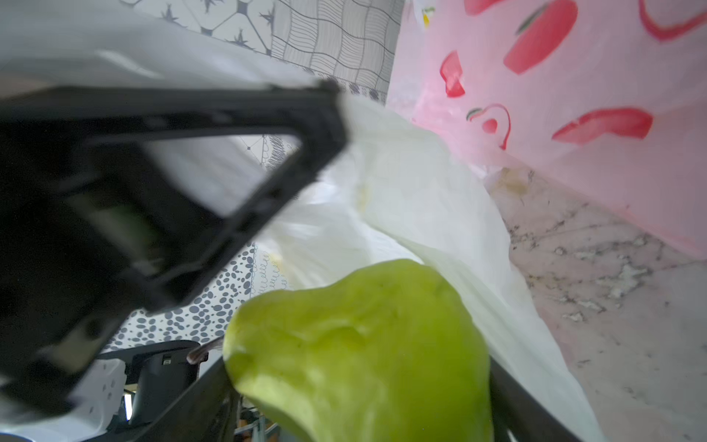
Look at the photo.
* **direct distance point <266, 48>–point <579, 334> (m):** 0.63
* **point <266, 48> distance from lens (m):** 0.49
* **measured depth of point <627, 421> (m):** 0.21
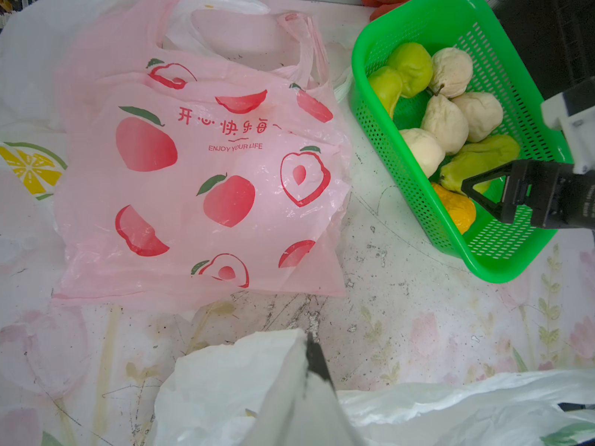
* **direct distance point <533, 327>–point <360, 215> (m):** 0.40
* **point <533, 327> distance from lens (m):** 0.46
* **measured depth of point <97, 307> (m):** 0.31
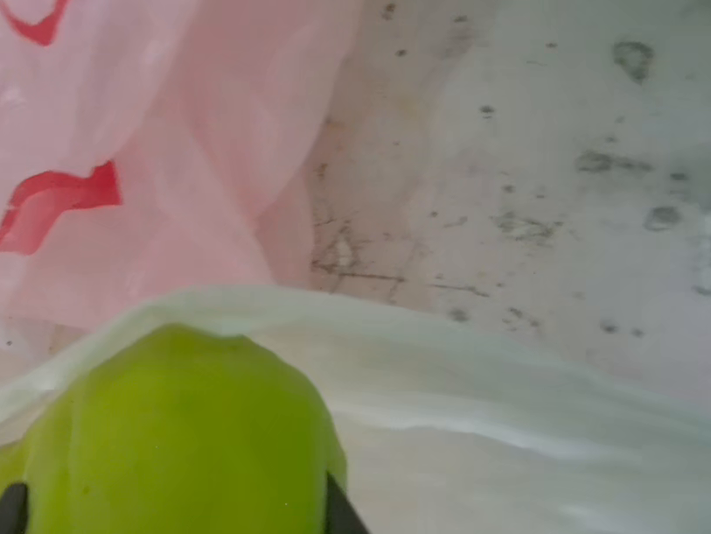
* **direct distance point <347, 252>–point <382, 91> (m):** 0.06
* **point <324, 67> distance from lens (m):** 0.18
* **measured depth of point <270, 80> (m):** 0.17
